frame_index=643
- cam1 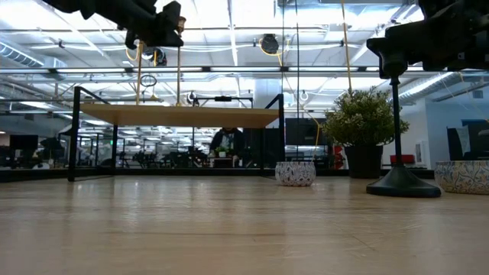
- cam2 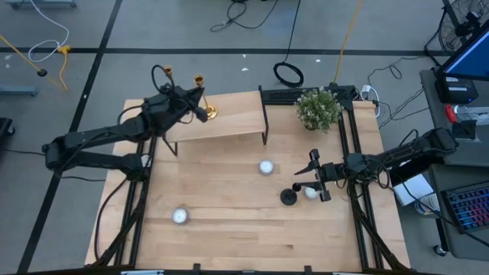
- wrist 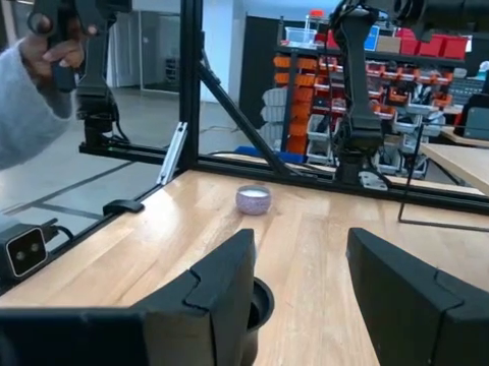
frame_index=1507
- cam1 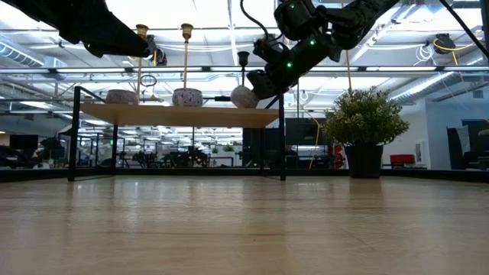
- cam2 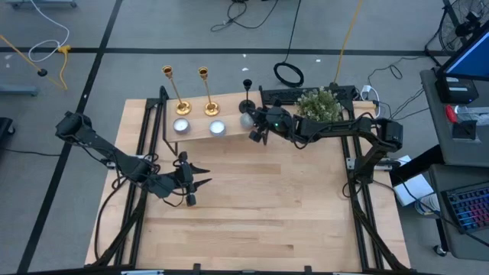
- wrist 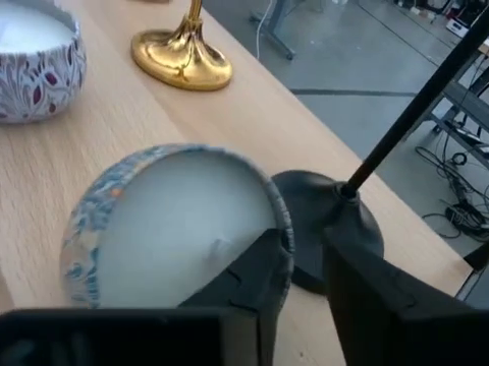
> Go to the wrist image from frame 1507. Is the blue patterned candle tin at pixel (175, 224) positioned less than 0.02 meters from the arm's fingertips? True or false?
false
